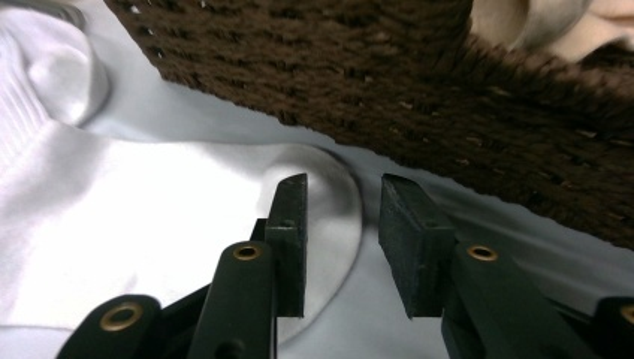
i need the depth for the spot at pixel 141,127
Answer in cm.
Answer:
15.9
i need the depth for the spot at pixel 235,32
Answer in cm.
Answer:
11.8
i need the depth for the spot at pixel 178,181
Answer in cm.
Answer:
14.1
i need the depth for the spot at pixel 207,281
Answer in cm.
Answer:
11.9
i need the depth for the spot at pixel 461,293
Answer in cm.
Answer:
6.4
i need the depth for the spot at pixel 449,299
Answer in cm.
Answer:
7.2
